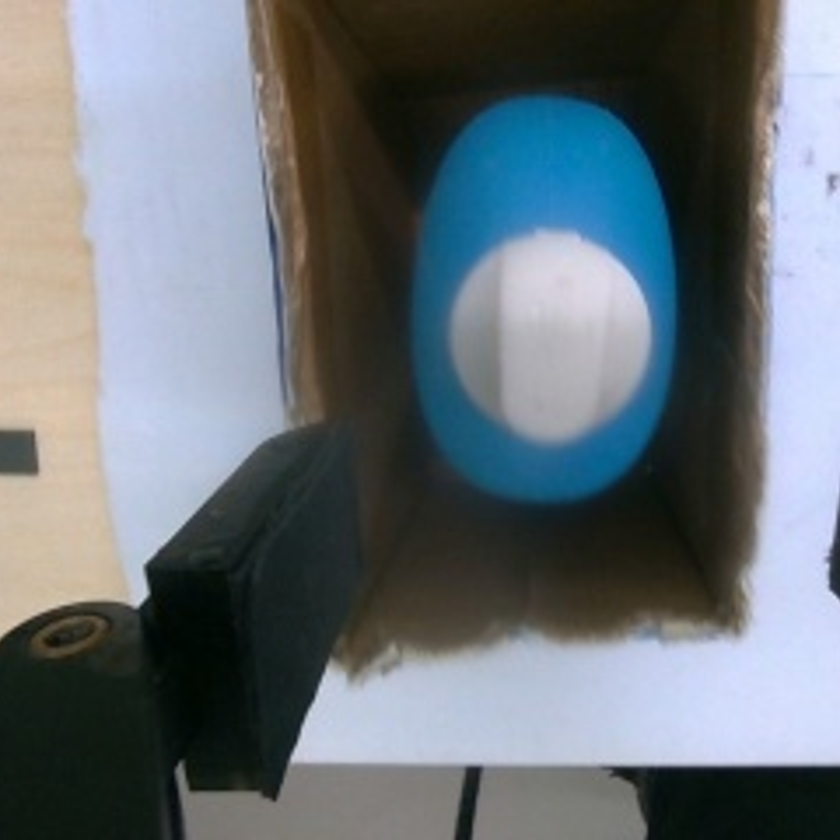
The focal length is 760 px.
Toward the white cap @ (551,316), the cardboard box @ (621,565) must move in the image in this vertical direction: up.
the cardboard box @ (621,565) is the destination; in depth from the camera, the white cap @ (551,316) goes farther
